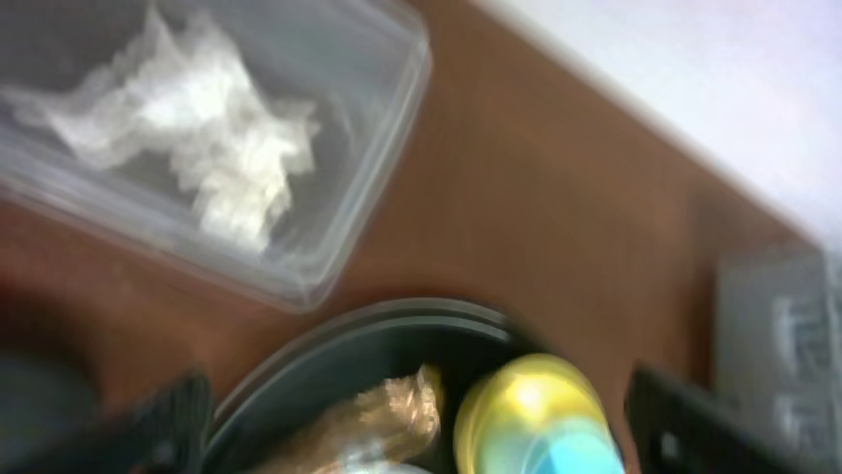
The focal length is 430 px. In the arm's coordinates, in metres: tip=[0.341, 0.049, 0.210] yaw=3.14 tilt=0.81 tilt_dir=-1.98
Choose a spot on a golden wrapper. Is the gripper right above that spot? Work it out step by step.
Golden wrapper: at (375, 428)
Going straight down, the gripper lands at: (297, 366)
Offset right in the image ~ 0.056 m
Offset up in the image ~ -0.042 m
Image right, in the arm's axes = (cos(yaw), sin(yaw)) = (cos(3.14), sin(3.14)) = (-1.000, 0.002)
Image up, in the arm's axes = (-sin(yaw), cos(yaw)) = (-0.002, -1.000)
Move = offset right * image right + offset up * image up = 0.056 * (-1.000, 0.002) + (-0.042) * (-0.002, -1.000) = (-0.056, 0.042) m
Goal = tip + move = (0.341, 0.049) + (-0.056, 0.042) = (0.285, 0.091) m
Distance to move = sqrt((-0.056)**2 + 0.042**2) = 0.070 m
Lined up (within 0.02 m)? 0.070 >= 0.02, so no
